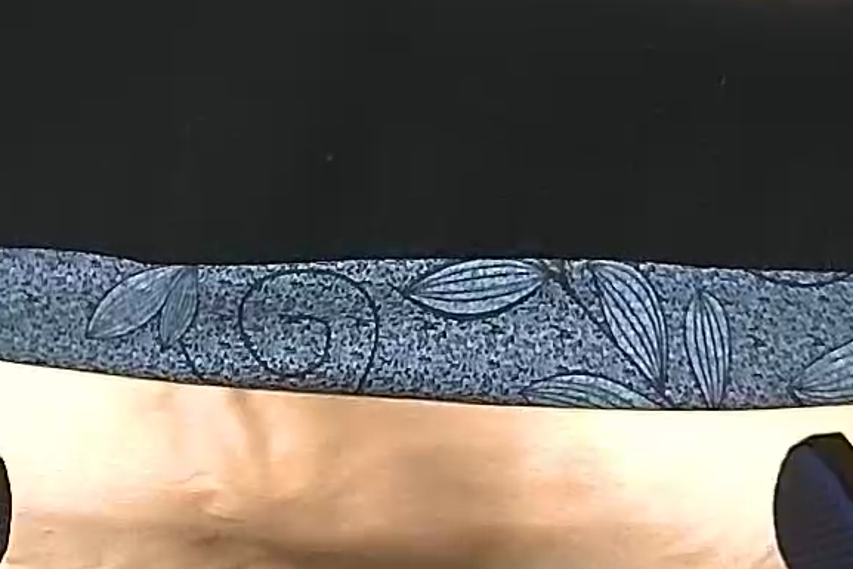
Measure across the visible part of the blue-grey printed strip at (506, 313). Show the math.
Physical span ≈ 5.1 cm
Opposite edges: (501, 401), (510, 260)
Span in pixels = √((510 - 501)² + (401 - 260)²) = 141 px
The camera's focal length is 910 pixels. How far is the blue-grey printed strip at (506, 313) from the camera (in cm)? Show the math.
Distance from the camera = focal length · physical span / span in pixels = 910 · 5.1 / 141 = 32.9 cm
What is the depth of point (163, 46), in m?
0.346
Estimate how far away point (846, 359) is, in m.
0.312
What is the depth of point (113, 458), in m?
0.352
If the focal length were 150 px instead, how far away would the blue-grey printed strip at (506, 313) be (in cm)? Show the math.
Distance from the camera = focal length · physical span / span in pixels = 150 · 5.1 / 141 = 5.4 cm
